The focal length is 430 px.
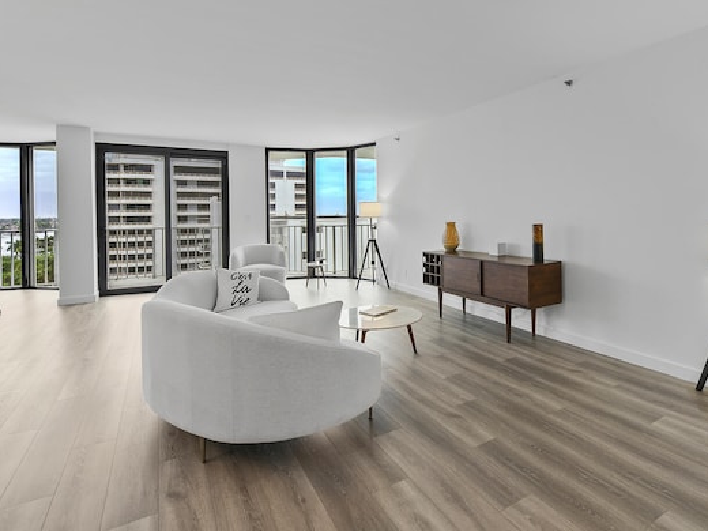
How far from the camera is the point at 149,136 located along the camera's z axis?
6738 mm

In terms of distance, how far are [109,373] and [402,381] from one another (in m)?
2.29

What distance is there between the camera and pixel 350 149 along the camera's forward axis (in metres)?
7.89

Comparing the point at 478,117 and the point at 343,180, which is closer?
the point at 478,117

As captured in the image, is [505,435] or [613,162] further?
[613,162]

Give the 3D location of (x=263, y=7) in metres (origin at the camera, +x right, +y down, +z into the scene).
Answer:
(-0.57, -1.64, 2.71)

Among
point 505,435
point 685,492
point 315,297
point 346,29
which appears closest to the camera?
point 685,492

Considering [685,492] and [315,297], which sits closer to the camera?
[685,492]

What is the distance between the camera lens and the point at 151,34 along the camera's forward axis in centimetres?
308

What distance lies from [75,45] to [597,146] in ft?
14.2

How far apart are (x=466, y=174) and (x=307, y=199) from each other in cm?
352

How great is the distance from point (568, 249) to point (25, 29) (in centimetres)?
472

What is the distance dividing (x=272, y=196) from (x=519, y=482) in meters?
6.83

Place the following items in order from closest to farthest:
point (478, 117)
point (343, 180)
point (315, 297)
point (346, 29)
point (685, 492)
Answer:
point (685, 492) → point (346, 29) → point (478, 117) → point (315, 297) → point (343, 180)

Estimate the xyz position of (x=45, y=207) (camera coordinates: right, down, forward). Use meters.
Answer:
(-5.29, -1.00, 7.37)

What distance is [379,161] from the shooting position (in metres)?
7.29

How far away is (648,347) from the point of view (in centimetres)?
345

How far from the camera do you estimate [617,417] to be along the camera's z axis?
260cm

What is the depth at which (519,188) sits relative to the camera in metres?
4.57

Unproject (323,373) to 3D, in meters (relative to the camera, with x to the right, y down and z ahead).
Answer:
(-0.15, 0.53, 2.11)

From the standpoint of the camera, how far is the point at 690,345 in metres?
3.18

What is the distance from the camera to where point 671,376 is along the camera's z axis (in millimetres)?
3269

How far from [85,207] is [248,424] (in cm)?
555
